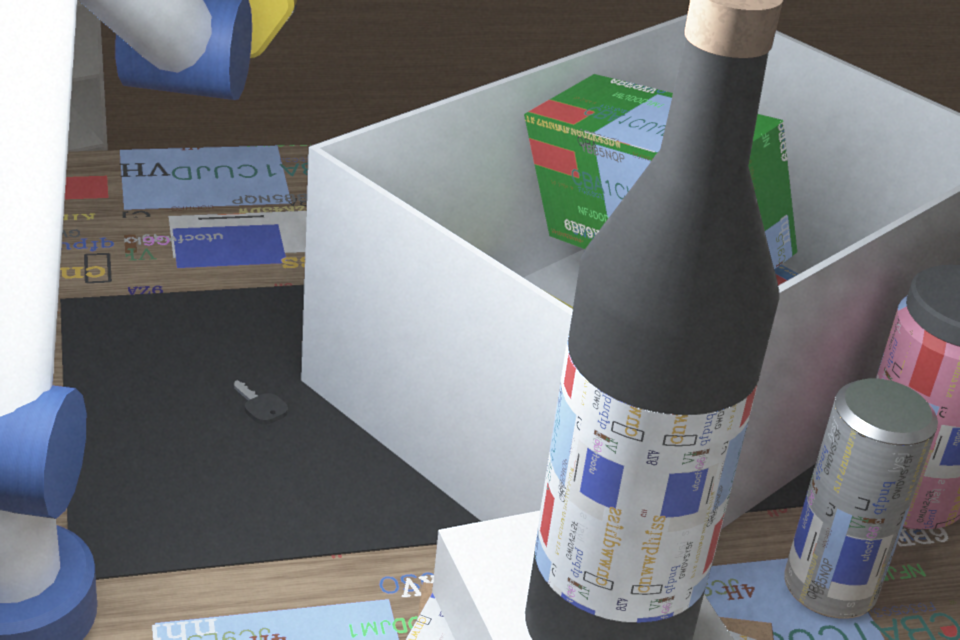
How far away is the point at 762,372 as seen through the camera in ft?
2.66

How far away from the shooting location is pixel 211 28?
2.813 ft

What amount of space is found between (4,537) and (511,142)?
0.43 metres

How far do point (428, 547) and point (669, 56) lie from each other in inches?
16.67

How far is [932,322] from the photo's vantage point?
32.20 inches

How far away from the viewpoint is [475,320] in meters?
0.80

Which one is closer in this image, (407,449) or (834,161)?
(407,449)

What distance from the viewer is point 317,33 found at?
3.49m

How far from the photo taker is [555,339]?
2.489 ft

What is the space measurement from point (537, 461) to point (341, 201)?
0.19m

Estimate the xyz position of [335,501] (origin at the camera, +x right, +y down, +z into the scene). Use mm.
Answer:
(-84, 105, 865)

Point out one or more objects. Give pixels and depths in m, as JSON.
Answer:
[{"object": "can", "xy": [859, 496], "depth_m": 0.774}]

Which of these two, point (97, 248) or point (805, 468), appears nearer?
point (805, 468)

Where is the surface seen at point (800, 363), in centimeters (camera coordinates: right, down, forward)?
(18.1, 2.5, 84.3)

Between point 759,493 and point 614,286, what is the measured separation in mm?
391

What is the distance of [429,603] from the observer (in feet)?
2.38

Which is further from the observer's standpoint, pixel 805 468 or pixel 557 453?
pixel 805 468

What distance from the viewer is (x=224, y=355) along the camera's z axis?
0.97 meters
